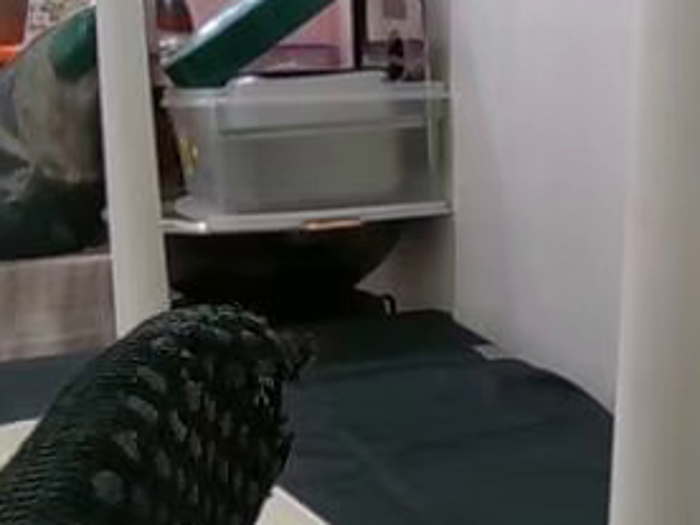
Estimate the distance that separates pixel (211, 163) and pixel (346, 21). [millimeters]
234 millimeters
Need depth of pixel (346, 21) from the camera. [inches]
46.3 inches
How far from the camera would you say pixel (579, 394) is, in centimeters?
80.4 centimeters
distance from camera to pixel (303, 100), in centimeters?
106.7 centimeters
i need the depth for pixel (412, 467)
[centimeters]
68.5 centimeters
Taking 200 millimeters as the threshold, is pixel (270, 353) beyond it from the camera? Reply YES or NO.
NO
